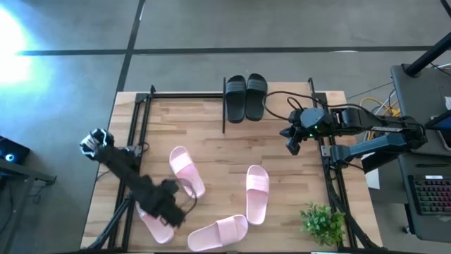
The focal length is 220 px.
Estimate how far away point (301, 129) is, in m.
0.74
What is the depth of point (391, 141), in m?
0.76
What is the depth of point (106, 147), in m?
0.62
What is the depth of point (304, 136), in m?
0.75
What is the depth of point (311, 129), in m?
0.72
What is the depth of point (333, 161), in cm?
91.4
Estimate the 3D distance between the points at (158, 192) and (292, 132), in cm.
47.5
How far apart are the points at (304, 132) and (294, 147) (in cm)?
6.2
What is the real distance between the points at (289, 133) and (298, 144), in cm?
5.1
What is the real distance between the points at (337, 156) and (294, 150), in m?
0.29
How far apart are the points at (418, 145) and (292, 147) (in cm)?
38.8
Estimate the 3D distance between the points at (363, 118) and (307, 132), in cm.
16.2
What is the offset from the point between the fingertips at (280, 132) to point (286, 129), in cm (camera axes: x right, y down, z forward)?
1.7, -1.4, -2.6
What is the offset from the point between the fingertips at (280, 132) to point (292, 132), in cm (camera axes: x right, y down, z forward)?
2.7, -0.2, -7.1
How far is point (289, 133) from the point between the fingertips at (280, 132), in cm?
7.9
